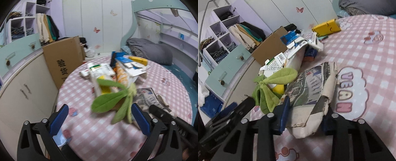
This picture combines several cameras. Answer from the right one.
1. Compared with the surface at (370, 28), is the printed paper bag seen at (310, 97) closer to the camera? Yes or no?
Yes
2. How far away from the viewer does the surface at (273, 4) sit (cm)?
104.7
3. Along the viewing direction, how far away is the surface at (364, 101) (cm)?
8.7
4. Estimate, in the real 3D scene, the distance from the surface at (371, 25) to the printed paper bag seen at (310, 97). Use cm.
25.8
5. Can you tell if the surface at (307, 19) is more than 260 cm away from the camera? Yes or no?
No
